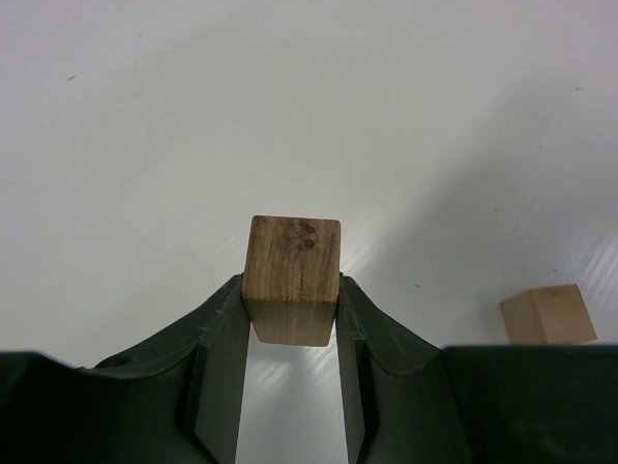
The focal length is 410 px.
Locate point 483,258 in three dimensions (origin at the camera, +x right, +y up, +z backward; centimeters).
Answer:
(10.7, -1.6, -24.7)

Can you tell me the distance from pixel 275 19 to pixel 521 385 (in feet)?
1.075

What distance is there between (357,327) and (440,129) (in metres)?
0.225

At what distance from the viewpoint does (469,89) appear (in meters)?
0.301

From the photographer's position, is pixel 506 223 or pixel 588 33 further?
pixel 588 33

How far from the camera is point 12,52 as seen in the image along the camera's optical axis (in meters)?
0.268

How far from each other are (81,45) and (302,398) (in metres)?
0.271

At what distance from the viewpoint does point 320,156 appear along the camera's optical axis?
0.860 ft

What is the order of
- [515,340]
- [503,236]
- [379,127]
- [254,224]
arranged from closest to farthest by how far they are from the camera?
[254,224], [515,340], [503,236], [379,127]

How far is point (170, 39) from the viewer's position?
28.7cm

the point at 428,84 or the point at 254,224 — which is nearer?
the point at 254,224

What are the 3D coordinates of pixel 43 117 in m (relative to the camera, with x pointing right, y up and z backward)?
(-0.165, 0.071, -0.251)

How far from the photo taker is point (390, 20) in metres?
0.321

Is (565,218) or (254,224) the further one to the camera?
(565,218)

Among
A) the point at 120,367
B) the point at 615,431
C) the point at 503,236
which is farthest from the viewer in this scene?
the point at 503,236

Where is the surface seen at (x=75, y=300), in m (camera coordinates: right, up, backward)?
(-0.122, -0.036, -0.210)

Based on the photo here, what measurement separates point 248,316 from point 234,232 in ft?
0.343

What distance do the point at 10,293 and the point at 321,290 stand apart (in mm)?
180

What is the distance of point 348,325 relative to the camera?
3.93 inches

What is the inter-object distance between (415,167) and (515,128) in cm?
8.7

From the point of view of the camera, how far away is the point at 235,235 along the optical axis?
0.234m

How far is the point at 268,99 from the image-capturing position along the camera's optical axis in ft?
0.905

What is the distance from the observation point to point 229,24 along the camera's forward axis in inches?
11.77
